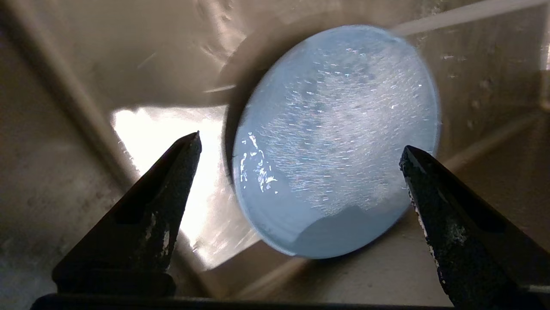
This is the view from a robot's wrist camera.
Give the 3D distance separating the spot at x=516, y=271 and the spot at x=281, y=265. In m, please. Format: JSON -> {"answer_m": 0.228}
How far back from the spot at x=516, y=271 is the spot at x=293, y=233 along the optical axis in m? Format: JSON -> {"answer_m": 0.184}
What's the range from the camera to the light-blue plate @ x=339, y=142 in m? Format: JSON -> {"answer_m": 0.240}
